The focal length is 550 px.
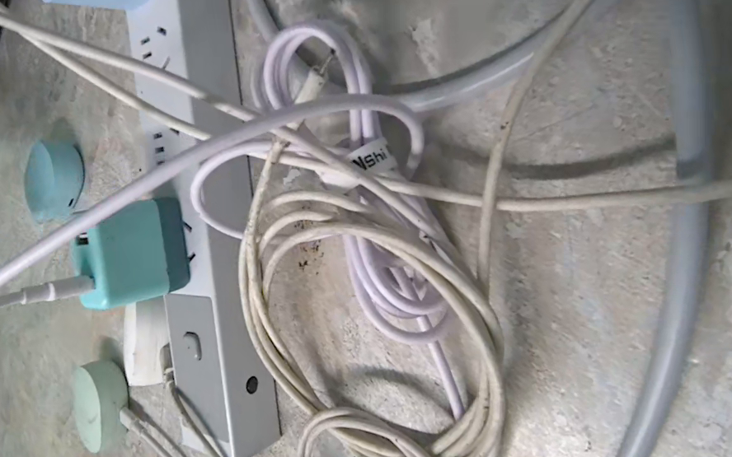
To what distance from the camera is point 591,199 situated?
0.168m

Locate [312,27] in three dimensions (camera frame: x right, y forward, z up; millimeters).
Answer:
(-20, 194, 65)

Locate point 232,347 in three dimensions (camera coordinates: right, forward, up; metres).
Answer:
(-0.063, 0.250, -0.052)

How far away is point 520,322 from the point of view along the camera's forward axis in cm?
19.7

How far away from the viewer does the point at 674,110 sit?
0.536 ft

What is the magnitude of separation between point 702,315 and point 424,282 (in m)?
0.078

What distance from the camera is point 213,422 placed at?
0.252 metres

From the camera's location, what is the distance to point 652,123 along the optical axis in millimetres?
169

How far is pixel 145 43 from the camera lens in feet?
0.809

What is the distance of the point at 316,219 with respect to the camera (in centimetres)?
19.6

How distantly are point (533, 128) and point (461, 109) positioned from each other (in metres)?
0.024

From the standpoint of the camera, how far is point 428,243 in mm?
183

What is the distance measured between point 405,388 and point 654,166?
11.2 centimetres

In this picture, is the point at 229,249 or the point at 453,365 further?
the point at 229,249

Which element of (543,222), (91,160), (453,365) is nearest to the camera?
(543,222)

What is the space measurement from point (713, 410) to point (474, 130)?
0.323ft

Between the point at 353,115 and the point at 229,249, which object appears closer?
the point at 353,115

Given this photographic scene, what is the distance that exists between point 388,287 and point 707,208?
8.5cm

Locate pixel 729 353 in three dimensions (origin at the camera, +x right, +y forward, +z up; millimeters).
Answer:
(92, 167, -31)

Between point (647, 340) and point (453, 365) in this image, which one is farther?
point (453, 365)

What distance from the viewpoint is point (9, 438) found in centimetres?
52.8

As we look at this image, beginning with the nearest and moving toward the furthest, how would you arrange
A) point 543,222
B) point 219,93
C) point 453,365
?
point 543,222 → point 453,365 → point 219,93

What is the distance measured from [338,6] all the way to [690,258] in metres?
0.140
